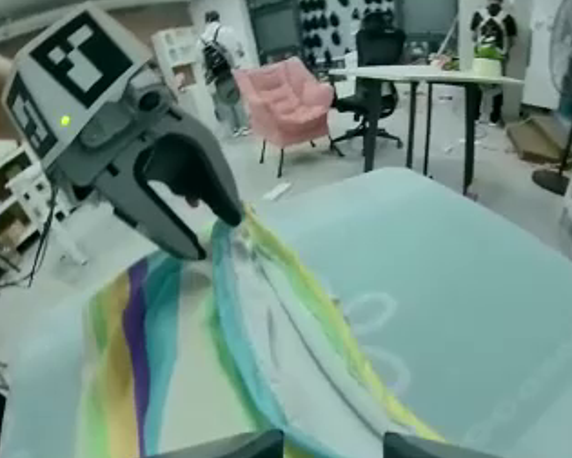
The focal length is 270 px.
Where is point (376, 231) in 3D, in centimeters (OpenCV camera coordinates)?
(10.2, 0.1, 30.4)

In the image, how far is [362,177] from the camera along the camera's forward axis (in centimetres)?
42.6

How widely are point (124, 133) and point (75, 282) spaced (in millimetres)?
2199

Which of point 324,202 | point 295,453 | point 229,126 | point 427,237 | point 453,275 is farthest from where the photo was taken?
point 229,126

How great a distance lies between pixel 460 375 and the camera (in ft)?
0.48

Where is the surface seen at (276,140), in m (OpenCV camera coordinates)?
(-0.080, -0.715, 2.292)

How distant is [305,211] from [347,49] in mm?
5269

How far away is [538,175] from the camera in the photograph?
164.6 centimetres

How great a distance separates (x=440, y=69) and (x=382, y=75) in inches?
18.60

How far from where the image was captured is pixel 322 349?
0.18 metres

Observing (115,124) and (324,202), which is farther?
(324,202)

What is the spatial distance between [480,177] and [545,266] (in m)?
2.01

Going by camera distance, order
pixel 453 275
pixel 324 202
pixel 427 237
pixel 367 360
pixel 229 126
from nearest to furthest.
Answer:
pixel 367 360 < pixel 453 275 < pixel 427 237 < pixel 324 202 < pixel 229 126

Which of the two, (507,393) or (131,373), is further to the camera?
(131,373)

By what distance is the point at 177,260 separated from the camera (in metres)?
0.25

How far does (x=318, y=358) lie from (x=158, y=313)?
0.452 ft

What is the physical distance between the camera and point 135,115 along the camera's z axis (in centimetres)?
19.4

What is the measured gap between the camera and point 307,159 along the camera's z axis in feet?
8.34

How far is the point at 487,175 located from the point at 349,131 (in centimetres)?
136.7

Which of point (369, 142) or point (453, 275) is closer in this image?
point (453, 275)

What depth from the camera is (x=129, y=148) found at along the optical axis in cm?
19.9

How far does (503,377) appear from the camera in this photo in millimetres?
135

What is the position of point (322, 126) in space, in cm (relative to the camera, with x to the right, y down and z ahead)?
(27.6, -83.7, 224.9)
